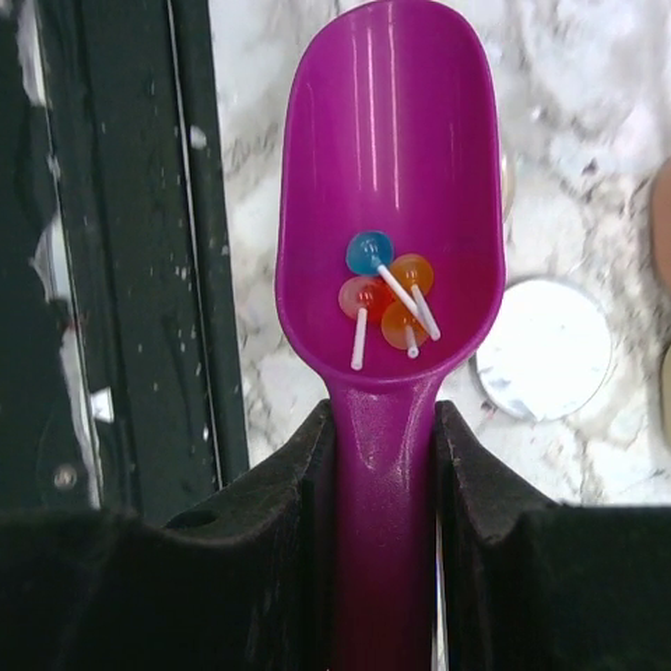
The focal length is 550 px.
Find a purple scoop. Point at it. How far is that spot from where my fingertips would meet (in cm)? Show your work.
Where the fingertips would meet: pixel (395, 411), depth: about 14.9 cm
Purple scoop: pixel (392, 143), depth: about 16.2 cm
Forward = object depth - fingertip depth = 16.2 - 14.9 = 1.3 cm
Right of the fingertips: about -0.1 cm
Down from the fingertips: about -7.8 cm
Distance = sqrt(forward^2 + right^2 + down^2) = sqrt(1.3^2 + (-0.1)^2 + (-7.8)^2) = 7.9 cm
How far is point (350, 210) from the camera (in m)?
0.158
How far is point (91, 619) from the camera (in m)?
0.035
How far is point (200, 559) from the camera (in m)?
0.044
